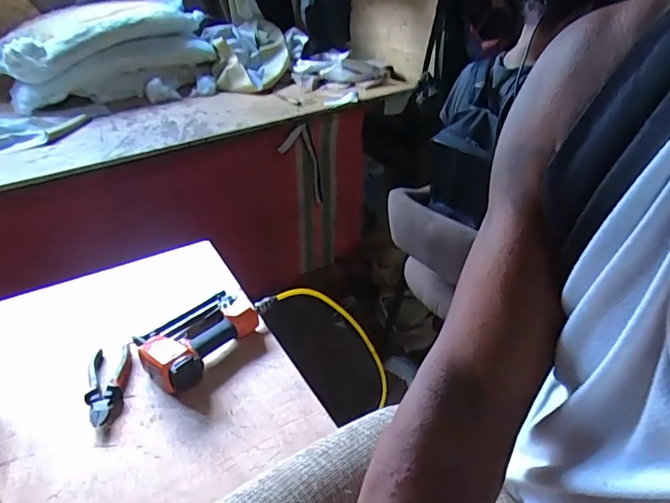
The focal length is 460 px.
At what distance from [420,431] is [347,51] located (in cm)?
179.6

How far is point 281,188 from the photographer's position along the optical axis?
1788mm

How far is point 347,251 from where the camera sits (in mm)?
2164

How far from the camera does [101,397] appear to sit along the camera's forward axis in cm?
69.0

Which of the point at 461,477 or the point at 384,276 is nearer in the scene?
the point at 461,477

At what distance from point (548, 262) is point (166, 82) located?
1864 millimetres

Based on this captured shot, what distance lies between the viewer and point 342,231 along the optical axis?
6.826ft

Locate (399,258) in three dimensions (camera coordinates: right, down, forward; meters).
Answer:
(0.254, 0.029, 1.786)

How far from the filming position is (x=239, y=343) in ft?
2.630

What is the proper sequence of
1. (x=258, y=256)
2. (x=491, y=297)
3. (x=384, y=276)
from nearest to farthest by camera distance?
1. (x=491, y=297)
2. (x=384, y=276)
3. (x=258, y=256)

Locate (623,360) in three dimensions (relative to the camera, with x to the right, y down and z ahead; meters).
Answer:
(0.149, 0.057, 0.237)

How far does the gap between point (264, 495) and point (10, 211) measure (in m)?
1.268

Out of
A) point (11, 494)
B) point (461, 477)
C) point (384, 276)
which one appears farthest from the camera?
point (384, 276)

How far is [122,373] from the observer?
73.1 cm

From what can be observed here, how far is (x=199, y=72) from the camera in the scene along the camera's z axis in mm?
1888

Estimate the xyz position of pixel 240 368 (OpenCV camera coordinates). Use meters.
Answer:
(-0.158, 0.197, 0.768)

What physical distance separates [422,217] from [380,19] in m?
1.073

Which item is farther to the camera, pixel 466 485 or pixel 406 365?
pixel 406 365

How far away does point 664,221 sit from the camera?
209 mm

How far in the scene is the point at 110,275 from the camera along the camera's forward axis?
101.2 centimetres

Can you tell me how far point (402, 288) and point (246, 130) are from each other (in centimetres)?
77.4

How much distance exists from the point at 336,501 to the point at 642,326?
11.92 inches

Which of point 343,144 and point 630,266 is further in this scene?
point 343,144
